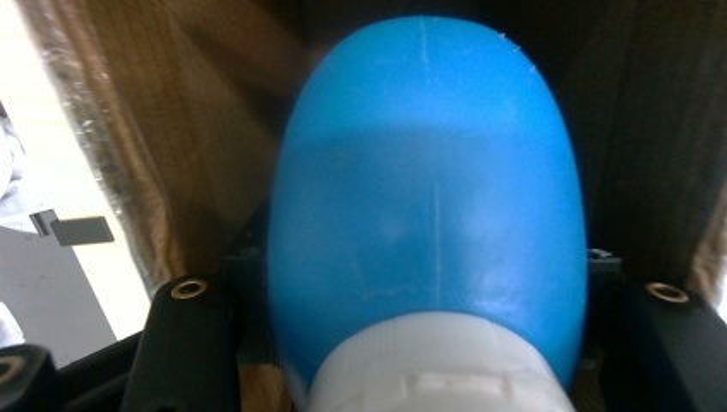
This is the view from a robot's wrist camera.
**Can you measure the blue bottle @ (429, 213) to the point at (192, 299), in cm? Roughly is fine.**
The distance is about 5 centimeters.

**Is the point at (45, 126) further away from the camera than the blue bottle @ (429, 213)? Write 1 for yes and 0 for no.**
1

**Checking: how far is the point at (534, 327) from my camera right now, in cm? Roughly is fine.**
I'd estimate 6 centimeters.

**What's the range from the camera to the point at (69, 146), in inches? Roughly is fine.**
The depth is 10 inches.

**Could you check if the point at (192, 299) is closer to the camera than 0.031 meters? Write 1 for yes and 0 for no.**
0

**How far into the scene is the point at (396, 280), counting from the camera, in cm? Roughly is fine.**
Somewhere near 6 centimeters.

